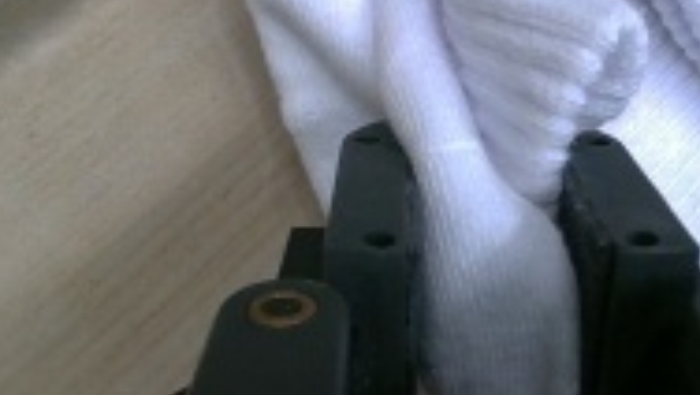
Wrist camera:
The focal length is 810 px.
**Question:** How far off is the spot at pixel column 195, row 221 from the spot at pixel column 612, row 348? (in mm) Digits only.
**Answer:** 63

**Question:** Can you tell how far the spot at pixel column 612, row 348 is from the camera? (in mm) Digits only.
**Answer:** 74

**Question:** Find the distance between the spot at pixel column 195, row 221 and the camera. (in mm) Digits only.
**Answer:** 116

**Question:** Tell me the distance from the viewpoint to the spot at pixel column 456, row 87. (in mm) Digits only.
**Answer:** 92

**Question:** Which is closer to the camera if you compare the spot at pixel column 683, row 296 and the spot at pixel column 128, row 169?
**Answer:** spot at pixel column 683, row 296

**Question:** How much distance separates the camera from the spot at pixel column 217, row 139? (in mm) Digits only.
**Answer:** 119

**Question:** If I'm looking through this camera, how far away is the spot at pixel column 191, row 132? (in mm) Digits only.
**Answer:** 118

